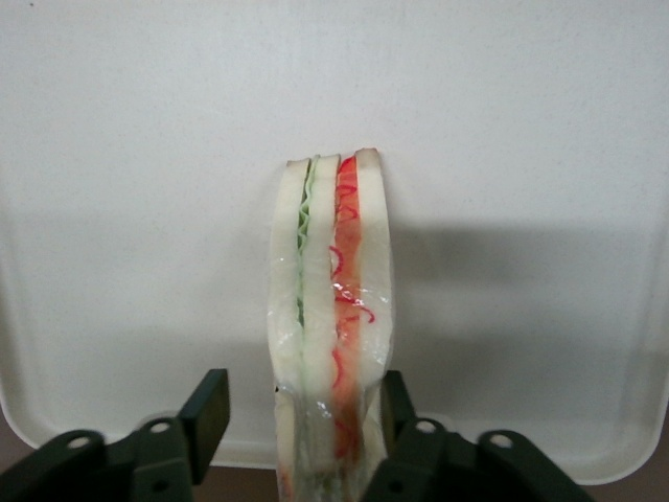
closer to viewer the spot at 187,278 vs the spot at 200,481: The spot at 200,481
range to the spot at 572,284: 21.1 centimetres
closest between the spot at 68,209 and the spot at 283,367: The spot at 283,367
